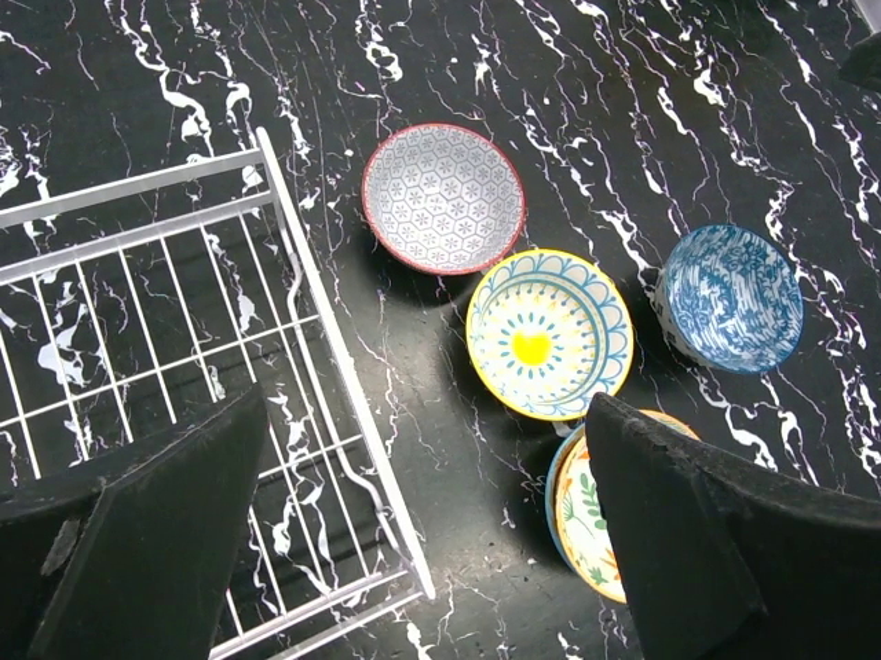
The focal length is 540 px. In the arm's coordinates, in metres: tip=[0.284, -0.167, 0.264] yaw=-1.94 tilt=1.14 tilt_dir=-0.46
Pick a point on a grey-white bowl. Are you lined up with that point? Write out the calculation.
Grey-white bowl: pixel (442, 193)
Where the gripper would land if lowered straight down: (379, 433)
Gap right in the picture ≈ 0.051 m
Gap up in the picture ≈ 0.186 m
Picture right, in the arm's axes = (cos(yaw), sin(yaw)) = (cos(-1.94), sin(-1.94)) = (-0.361, -0.933)
Picture up, in the arm's axes = (-sin(yaw), cos(yaw)) = (0.933, -0.361)
Move = gap right × picture right + gap up × picture up = 0.051 × (-0.361, -0.933) + 0.186 × (0.933, -0.361) = (0.155, -0.115) m
Goal = tip + move = (0.284, -0.167) + (0.155, -0.115) = (0.439, -0.282) m
Length of the move = √(0.155² + (-0.115)²) = 0.193 m
Lined up (within 0.02 m)? 0.193 ≥ 0.02, so no
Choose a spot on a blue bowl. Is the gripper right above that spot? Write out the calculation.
Blue bowl: pixel (730, 308)
Where the gripper would land if lowered straight down: (379, 433)
Gap right in the picture ≈ 0.304 m
Gap up in the picture ≈ 0.118 m
Picture right, in the arm's axes = (cos(yaw), sin(yaw)) = (cos(-1.94), sin(-1.94)) = (-0.361, -0.933)
Picture up, in the arm's axes = (-sin(yaw), cos(yaw)) = (0.933, -0.361)
Move = gap right × picture right + gap up × picture up = 0.304 × (-0.361, -0.933) + 0.118 × (0.933, -0.361) = (0.000, -0.326) m
Goal = tip + move = (0.284, -0.167) + (0.000, -0.326) = (0.284, -0.493) m
Length of the move = √(0.000² + (-0.326)²) = 0.326 m
Lined up (within 0.02 m)? 0.326 ≥ 0.02, so no
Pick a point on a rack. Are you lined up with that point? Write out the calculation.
Rack: pixel (332, 557)
Where the gripper would land if lowered straight down: (379, 433)
Gap right in the picture ≈ -0.015 m
Gap up in the picture ≈ -0.074 m
Picture right, in the arm's axes = (cos(yaw), sin(yaw)) = (cos(-1.94), sin(-1.94)) = (-0.361, -0.933)
Picture up, in the arm's axes = (-sin(yaw), cos(yaw)) = (0.933, -0.361)
Move = gap right × picture right + gap up × picture up = -0.015 × (-0.361, -0.933) + (-0.074) × (0.933, -0.361) = (-0.064, 0.041) m
Goal = tip + move = (0.284, -0.167) + (-0.064, 0.041) = (0.220, -0.126) m
Length of the move = √((-0.064)² + 0.041²) = 0.076 m
Lined up (within 0.02 m)? 0.076 ≥ 0.02, so no
